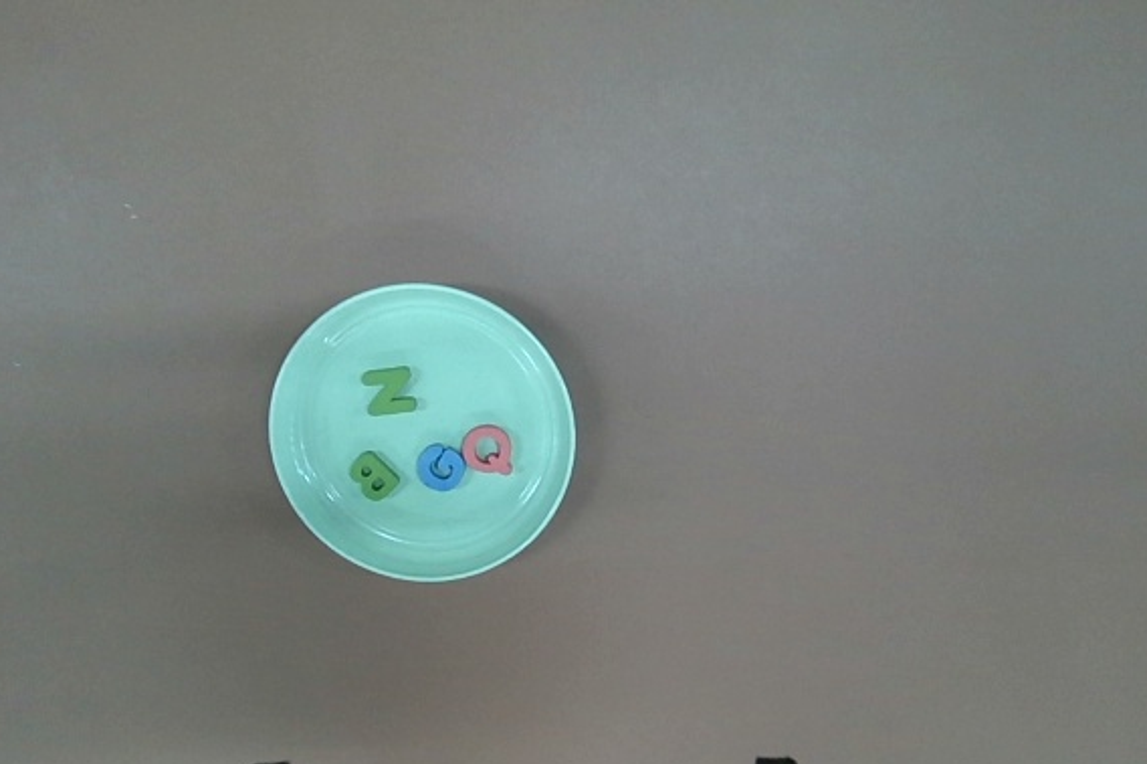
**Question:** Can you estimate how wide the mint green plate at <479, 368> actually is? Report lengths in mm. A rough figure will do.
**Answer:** About 197 mm.

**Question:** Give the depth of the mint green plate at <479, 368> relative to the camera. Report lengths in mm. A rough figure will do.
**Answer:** About 518 mm.

